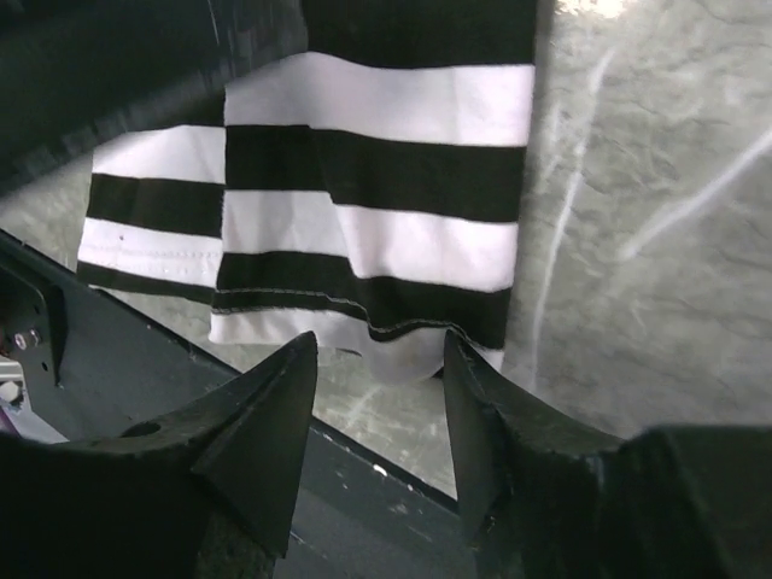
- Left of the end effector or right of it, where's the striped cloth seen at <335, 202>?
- left
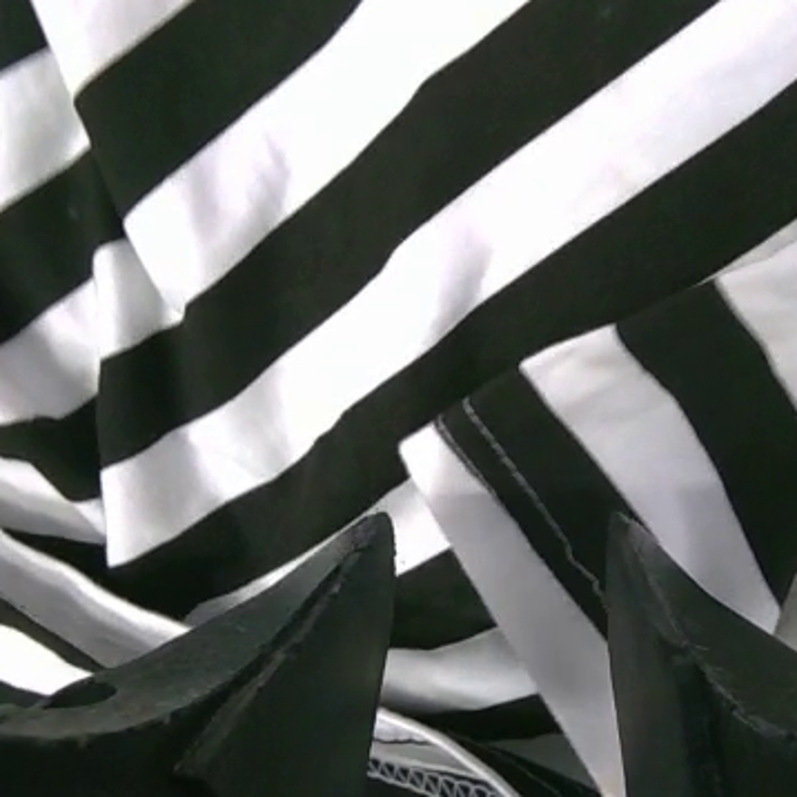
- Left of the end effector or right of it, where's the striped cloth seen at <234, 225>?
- left
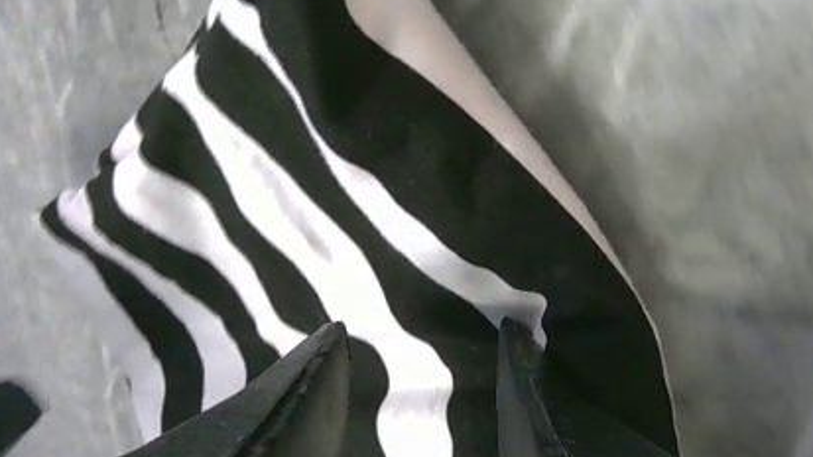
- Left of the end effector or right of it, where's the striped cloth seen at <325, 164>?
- left
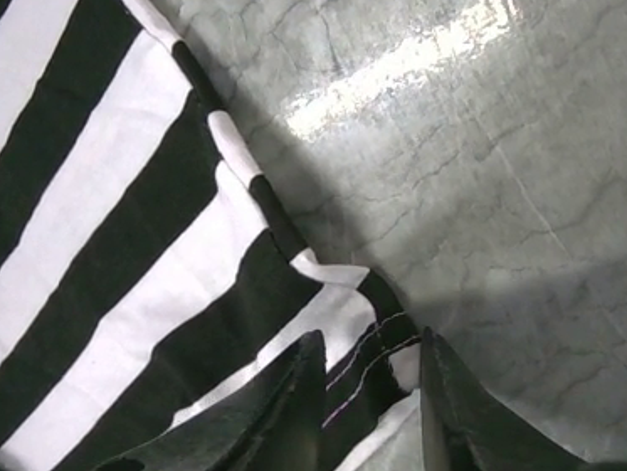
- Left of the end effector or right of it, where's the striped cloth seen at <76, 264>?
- left
